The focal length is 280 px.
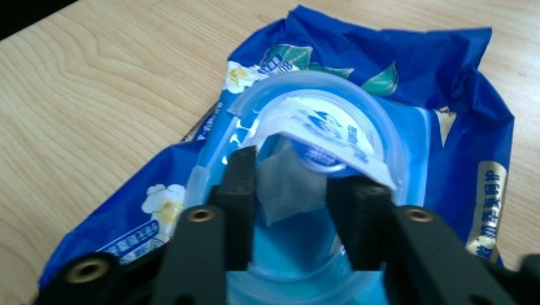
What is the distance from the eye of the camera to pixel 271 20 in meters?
0.221

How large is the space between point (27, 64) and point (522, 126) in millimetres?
337

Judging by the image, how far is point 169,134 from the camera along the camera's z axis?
0.551 feet

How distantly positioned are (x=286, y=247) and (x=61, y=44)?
10.02 inches

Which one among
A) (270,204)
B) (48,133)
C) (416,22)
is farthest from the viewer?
(416,22)

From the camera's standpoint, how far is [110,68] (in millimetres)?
207

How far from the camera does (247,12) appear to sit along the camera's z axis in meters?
0.230

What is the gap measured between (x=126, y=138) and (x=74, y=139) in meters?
0.034

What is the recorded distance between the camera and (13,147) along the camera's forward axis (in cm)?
17.4

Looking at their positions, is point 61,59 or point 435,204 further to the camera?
point 61,59

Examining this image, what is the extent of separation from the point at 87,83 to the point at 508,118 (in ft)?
0.808

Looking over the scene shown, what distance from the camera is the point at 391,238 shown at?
68 millimetres

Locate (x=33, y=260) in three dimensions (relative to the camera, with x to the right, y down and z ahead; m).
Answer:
(-0.114, 0.052, 0.134)

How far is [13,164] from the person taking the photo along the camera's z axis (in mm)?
167

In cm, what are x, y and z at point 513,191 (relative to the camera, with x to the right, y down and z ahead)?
(11.4, 1.8, 13.2)

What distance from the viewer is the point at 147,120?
0.577 feet

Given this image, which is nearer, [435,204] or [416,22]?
[435,204]

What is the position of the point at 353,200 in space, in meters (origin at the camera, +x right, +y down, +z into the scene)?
(0.022, 0.013, 0.076)

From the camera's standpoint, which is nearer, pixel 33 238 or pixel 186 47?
pixel 33 238

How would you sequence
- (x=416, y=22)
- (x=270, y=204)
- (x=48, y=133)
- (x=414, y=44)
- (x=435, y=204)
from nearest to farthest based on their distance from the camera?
(x=270, y=204) < (x=435, y=204) < (x=414, y=44) < (x=48, y=133) < (x=416, y=22)

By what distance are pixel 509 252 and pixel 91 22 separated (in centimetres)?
32.5

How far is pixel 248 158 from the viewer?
9.1 cm

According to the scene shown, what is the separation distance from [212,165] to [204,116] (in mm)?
81
